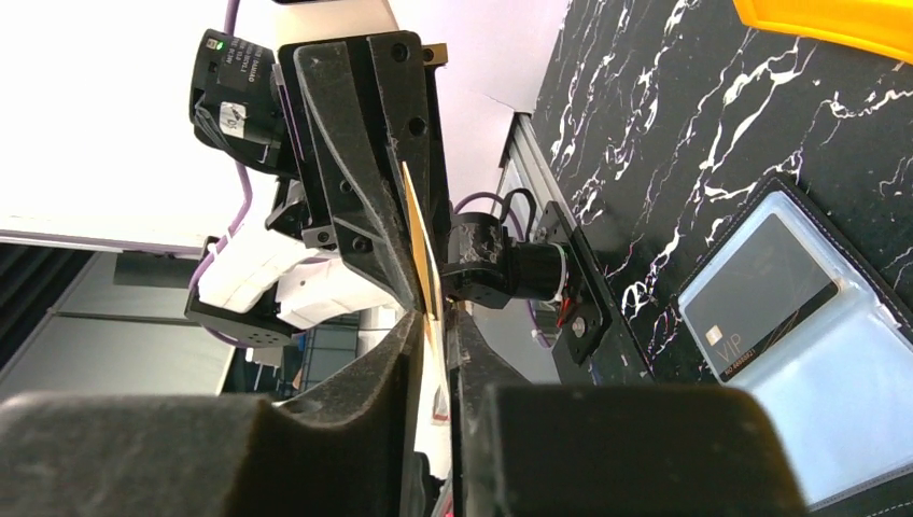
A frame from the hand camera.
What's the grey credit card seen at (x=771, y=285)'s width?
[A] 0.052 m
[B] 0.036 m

[A]

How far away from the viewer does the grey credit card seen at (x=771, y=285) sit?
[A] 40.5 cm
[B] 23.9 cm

[B]

